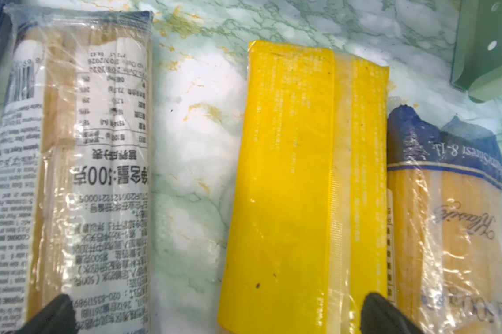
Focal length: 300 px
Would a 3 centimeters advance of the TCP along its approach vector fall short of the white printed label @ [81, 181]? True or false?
True
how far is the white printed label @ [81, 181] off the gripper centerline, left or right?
Left by 5.7 centimeters
